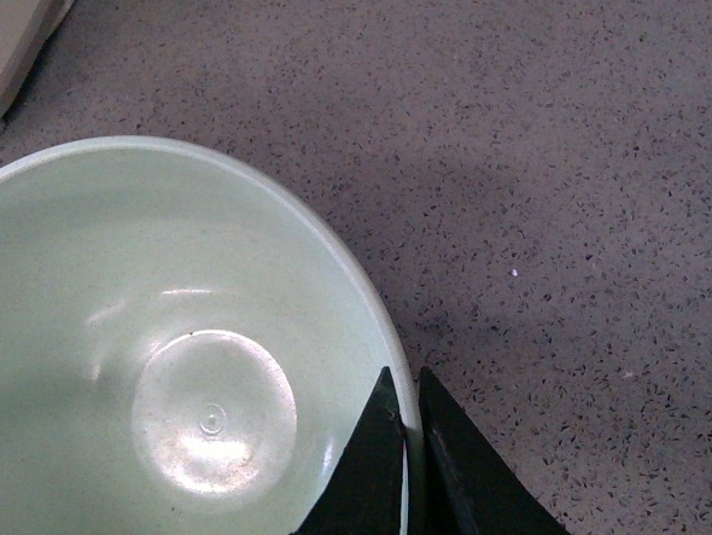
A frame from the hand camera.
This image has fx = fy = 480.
Q: What's the camera's distance to the spot at pixel (372, 219)?
a: 20.1 centimeters b: 43.7 centimeters
A: a
Q: I need to know if the spot at pixel (45, 244) is closer than 9 centimeters to the camera.
a: No b: Yes
A: a
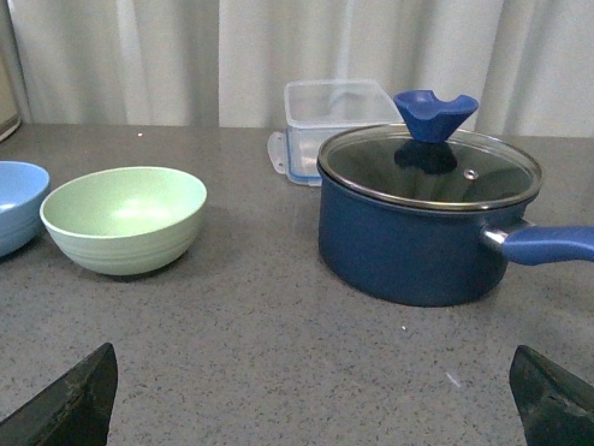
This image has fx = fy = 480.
Q: What's the camera's distance to the spot at pixel (457, 317)?
a: 54.5 centimeters b: 34.8 centimeters c: 22.2 centimeters
A: b
Q: I need to know if the spot at pixel (468, 64) is closer than 100 centimeters to the camera.
a: Yes b: No
A: a
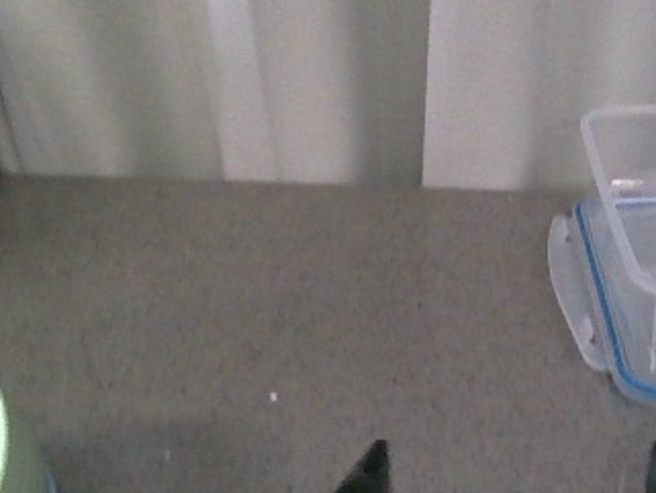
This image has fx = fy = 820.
Q: What's the camera's distance to the spot at pixel (197, 144)?
a: 31.0 centimeters b: 62.1 centimeters
A: b
Q: I need to know if the spot at pixel (462, 160) is closer than 30 centimeters to the camera.
a: Yes b: No
A: b
